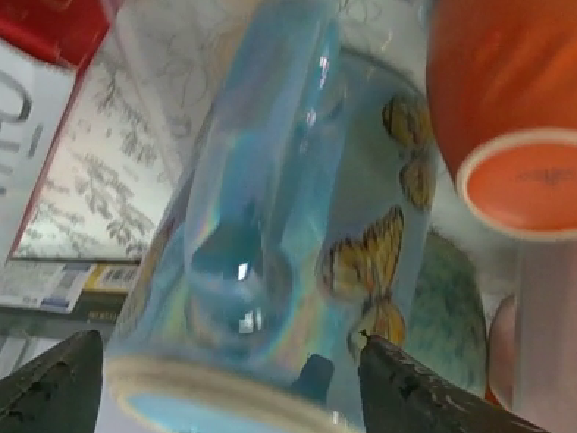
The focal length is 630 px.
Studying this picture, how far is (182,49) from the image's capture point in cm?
22.1

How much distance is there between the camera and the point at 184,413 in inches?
6.39

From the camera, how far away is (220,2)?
0.200 m

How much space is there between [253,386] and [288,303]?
0.89 inches

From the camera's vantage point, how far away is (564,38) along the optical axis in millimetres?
138

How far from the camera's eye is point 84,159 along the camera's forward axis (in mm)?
298

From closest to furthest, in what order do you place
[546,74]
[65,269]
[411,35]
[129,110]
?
[546,74], [411,35], [129,110], [65,269]

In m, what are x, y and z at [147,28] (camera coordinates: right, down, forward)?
(-0.048, -0.063, 0.216)

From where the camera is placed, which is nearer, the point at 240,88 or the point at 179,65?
the point at 240,88

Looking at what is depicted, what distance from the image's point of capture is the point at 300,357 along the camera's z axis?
0.152 metres

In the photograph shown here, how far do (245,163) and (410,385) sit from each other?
2.57 inches

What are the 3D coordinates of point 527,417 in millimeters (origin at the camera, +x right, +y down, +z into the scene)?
(70, 59, 187)

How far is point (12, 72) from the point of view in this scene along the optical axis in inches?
7.27

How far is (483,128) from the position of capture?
0.143 metres

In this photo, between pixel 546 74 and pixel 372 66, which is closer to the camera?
pixel 546 74

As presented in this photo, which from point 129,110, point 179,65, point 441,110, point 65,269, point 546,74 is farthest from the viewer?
point 65,269

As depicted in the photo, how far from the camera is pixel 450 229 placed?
0.271 m

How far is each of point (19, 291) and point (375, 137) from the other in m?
0.298

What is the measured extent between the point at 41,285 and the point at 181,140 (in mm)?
186

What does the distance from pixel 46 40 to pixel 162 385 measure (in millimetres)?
103

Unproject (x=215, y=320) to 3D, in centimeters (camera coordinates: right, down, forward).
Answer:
(-1.8, 2.5, 14.7)

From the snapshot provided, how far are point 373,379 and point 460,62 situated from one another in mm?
75

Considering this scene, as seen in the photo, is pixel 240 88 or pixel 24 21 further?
pixel 24 21
